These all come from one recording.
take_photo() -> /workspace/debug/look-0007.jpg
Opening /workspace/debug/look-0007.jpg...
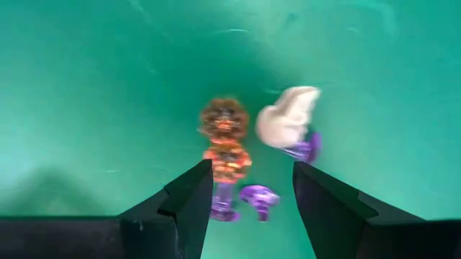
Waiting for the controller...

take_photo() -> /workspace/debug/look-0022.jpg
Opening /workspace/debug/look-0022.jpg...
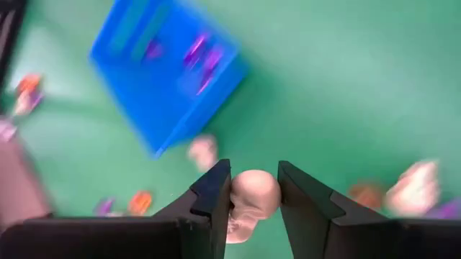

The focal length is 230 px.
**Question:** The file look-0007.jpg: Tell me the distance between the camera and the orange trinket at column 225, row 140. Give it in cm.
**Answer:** roughly 11.4 centimetres

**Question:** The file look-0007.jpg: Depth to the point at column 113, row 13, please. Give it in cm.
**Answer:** roughly 9.9 centimetres

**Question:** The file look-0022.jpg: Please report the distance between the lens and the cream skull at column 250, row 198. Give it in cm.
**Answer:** roughly 8.9 centimetres

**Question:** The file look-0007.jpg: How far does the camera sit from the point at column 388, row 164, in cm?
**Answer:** roughly 12.7 centimetres

